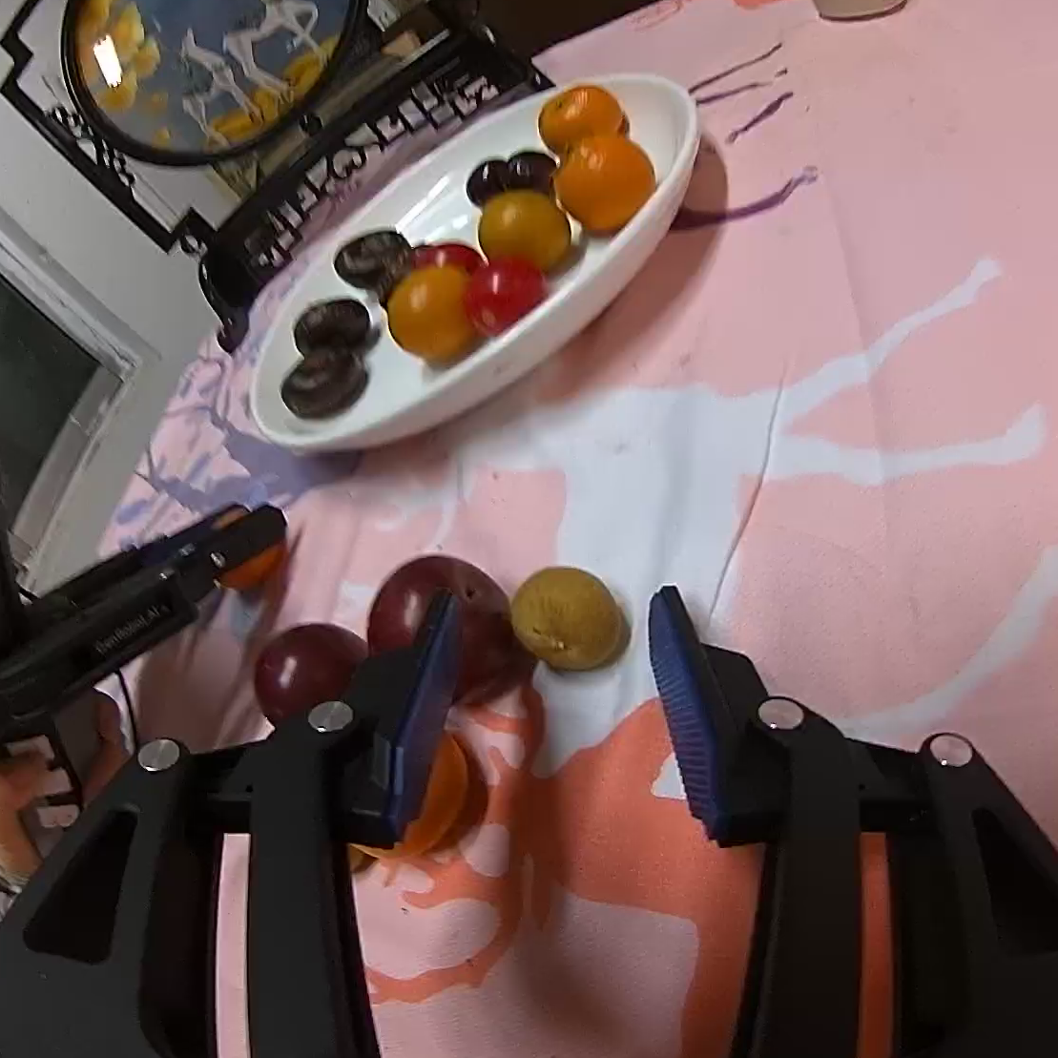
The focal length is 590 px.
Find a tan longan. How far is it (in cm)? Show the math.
Pixel: (570, 618)
Edge pixels: (534, 657), (606, 585)
Size in the image = √((606 - 534)² + (657 - 585)²) = 102 px
Physical size ≈ 2.4 cm
Distance = focal length × physical size / size in the image = 590 × 2.4 / 102 = 13.9 cm
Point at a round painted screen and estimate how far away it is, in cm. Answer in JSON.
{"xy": [212, 15], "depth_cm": 34.1}
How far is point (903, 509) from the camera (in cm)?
11.2
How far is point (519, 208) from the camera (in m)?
0.21
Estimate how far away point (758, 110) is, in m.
0.23
